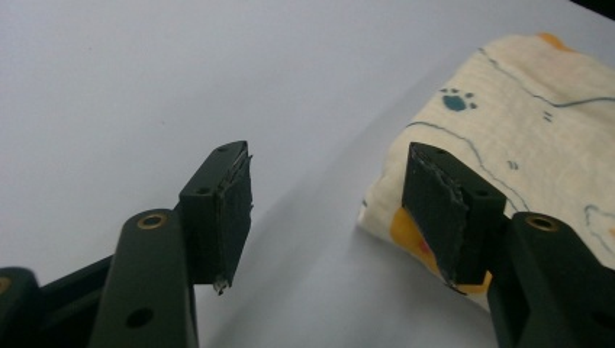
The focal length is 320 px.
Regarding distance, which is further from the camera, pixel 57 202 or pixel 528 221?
pixel 57 202

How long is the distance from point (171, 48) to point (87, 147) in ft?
0.247

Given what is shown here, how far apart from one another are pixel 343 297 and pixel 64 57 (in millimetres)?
197

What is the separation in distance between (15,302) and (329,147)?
127 mm

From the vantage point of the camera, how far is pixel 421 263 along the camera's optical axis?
0.432 ft

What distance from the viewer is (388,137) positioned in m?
0.164

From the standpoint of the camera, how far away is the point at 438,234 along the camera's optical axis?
8.6 cm

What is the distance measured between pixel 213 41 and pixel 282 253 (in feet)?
0.446

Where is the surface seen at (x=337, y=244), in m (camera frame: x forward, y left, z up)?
(0.135, -0.013, -0.030)

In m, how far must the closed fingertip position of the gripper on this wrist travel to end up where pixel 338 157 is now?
0.046

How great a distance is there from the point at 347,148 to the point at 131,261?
0.381 feet

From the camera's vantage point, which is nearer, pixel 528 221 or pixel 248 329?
pixel 528 221

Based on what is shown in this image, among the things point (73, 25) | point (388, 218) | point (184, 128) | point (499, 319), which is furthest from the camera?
point (73, 25)

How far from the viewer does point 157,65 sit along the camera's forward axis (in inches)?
7.00

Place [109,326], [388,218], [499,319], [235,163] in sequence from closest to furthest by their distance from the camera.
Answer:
1. [109,326]
2. [499,319]
3. [235,163]
4. [388,218]

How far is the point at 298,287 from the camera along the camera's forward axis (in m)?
0.126

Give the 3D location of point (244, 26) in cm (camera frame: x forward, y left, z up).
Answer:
(19.8, 4.0, 9.3)

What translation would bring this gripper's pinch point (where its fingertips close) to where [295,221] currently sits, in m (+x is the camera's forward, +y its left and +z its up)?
(0.028, 0.015, -0.019)

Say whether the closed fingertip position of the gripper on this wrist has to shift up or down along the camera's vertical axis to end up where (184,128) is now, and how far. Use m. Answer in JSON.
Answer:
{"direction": "up", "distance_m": 0.025}

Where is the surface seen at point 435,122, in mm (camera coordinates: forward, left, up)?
(139, -57, 23)

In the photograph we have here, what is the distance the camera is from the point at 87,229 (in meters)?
0.131

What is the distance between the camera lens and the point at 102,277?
67mm

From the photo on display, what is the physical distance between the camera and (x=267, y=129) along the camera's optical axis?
0.530 ft

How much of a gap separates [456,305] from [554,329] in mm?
85

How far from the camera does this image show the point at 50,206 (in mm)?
135

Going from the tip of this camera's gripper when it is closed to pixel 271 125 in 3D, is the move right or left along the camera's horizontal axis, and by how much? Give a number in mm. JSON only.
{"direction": "left", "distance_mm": 28}

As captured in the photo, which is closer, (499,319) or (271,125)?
(499,319)
